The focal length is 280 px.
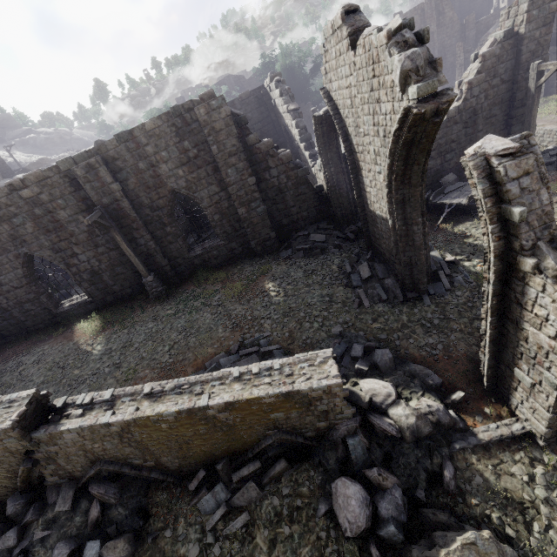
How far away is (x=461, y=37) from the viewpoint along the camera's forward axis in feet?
141

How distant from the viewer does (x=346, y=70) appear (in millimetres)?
7434

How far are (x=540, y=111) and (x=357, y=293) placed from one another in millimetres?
23593

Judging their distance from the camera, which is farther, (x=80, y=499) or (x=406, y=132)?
(x=80, y=499)

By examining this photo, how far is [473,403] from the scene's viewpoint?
21.5 ft

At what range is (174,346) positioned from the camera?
33.6 ft

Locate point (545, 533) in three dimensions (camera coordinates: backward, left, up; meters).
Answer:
(-5.00, -4.79, -4.57)

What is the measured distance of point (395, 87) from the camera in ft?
18.8

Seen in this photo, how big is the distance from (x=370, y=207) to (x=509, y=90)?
10599 mm

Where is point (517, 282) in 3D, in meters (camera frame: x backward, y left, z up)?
(-4.66, -3.99, -0.07)

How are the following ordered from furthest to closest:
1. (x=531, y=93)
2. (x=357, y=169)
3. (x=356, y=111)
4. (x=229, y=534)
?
(x=531, y=93) > (x=357, y=169) > (x=356, y=111) > (x=229, y=534)

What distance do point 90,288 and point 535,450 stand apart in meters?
17.3

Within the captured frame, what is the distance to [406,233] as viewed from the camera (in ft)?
25.9

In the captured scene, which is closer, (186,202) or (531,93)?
(531,93)

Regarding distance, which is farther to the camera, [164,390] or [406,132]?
[164,390]

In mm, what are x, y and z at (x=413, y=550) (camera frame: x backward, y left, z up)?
(-4906, -2384, -4791)

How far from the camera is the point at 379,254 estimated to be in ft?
34.7

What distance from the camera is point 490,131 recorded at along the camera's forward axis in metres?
13.9

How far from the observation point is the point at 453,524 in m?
5.00

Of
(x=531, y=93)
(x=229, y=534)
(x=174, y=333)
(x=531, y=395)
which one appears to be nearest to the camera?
(x=531, y=395)

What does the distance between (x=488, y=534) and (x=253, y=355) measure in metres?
6.07

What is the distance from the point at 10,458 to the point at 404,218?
10719 millimetres

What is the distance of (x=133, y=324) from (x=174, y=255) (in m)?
3.86
